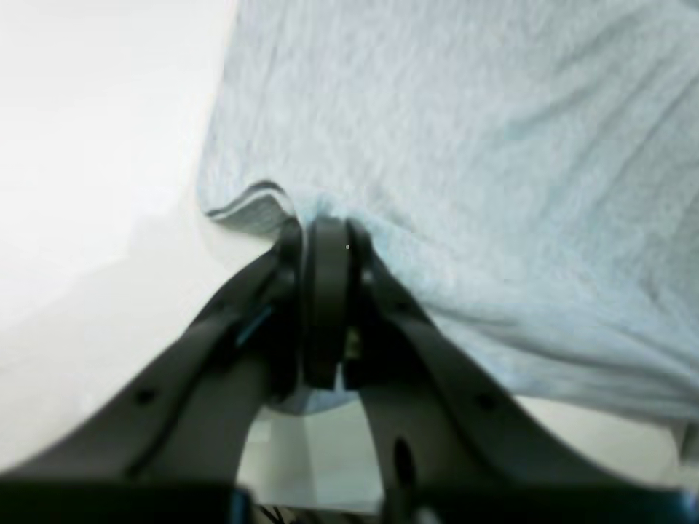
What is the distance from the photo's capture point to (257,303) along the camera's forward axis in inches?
3.38

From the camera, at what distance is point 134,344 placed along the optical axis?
0.165 meters

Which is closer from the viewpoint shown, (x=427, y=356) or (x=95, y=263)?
(x=427, y=356)

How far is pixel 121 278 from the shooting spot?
6.42 inches

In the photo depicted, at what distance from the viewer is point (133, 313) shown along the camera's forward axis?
0.166m

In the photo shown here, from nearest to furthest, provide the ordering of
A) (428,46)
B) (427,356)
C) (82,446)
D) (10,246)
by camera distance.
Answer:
(82,446) → (427,356) → (10,246) → (428,46)

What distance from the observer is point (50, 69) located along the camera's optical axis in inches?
5.84

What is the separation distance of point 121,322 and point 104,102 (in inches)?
3.65

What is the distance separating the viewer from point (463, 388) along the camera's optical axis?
6.6 centimetres

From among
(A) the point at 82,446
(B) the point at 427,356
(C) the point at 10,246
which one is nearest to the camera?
(A) the point at 82,446

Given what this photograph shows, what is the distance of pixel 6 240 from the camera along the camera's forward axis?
0.145 m

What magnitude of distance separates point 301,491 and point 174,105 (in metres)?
0.197

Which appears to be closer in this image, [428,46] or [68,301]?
[68,301]

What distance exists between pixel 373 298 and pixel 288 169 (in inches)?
4.26

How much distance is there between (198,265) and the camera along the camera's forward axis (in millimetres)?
178

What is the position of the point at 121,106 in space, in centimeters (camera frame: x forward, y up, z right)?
(16.1, 6.5, -9.6)

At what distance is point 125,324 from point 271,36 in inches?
5.84

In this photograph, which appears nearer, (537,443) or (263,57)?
(537,443)

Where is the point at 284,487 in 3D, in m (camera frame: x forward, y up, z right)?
(0.196, -0.114, -0.033)

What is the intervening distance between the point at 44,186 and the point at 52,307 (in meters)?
0.049

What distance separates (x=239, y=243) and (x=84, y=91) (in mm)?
88

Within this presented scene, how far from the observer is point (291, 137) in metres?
0.182

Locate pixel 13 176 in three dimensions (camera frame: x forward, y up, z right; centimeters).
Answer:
(14.5, 3.3, -13.1)
